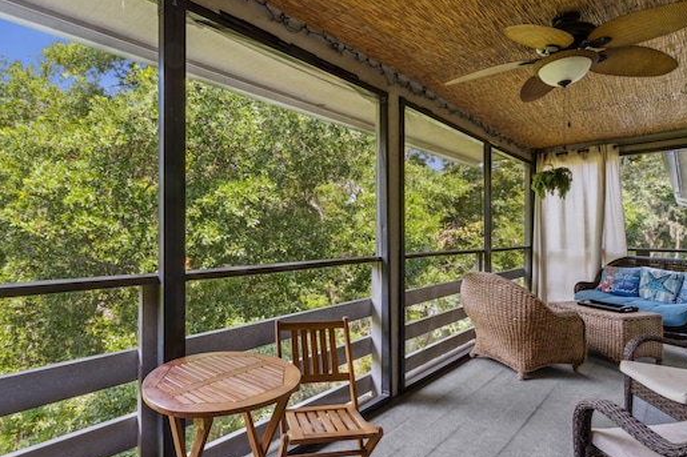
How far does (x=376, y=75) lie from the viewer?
9.34ft

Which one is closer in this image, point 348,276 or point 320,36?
point 320,36

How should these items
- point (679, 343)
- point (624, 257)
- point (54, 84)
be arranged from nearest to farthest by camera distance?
point (679, 343)
point (54, 84)
point (624, 257)

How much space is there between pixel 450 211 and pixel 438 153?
7.92 feet

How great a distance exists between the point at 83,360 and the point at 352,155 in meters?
4.62

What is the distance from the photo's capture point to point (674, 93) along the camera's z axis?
3675 mm

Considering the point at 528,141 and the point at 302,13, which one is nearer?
the point at 302,13

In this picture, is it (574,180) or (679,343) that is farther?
(574,180)

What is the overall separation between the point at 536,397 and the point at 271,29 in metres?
3.22

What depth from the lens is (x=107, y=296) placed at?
131 inches

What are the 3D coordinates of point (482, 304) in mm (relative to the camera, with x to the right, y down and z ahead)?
(1239, 690, 3468)

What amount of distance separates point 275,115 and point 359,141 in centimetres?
136

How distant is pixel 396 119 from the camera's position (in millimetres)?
3046

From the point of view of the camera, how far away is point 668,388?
2.10 m

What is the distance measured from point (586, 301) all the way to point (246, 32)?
4219 millimetres

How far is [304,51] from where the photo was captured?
2290 mm

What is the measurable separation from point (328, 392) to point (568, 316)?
2.19 metres

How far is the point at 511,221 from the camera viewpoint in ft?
24.5

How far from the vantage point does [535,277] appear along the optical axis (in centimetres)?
592

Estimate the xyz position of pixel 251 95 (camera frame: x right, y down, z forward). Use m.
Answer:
(-0.70, -1.00, 2.81)

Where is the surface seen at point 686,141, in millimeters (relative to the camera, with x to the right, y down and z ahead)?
(4208, -1063, 4962)

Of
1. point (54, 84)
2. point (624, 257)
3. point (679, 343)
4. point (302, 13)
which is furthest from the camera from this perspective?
point (624, 257)

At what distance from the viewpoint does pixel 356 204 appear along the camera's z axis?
18.0ft
